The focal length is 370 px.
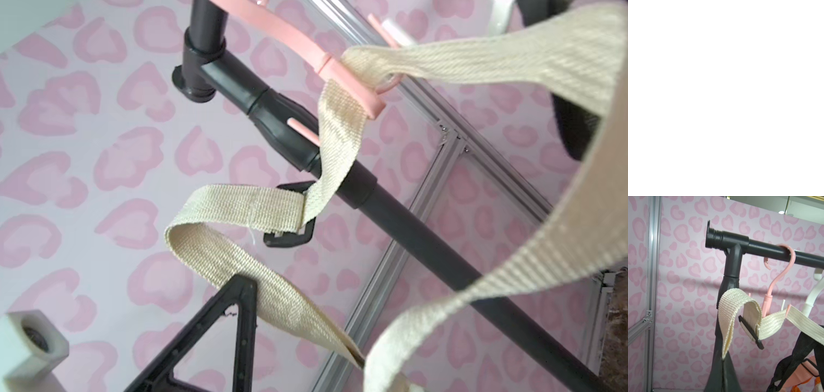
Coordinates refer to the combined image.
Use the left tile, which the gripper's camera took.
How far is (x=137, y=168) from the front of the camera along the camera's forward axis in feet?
1.875

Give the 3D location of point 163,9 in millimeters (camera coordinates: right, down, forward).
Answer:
(-229, -274, 582)

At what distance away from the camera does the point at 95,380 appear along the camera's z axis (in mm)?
531

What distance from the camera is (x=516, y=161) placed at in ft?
1.984

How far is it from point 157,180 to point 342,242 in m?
0.299

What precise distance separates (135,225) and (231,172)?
5.66 inches

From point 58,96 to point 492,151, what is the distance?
0.678 metres

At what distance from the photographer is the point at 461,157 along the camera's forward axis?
667 mm

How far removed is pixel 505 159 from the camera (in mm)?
620

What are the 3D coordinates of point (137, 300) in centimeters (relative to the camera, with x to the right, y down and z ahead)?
(-23.2, 12.7, 55.9)

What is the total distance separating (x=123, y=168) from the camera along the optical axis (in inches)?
22.31

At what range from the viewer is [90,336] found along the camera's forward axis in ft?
1.766

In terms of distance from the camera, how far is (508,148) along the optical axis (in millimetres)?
606

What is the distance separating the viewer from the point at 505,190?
2.105 feet

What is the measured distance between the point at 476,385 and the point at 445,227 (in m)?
0.260

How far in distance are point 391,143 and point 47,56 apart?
1.735ft

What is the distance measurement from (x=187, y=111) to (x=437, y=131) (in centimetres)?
45.2

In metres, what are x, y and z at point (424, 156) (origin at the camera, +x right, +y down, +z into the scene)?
(0.220, -0.074, 0.695)
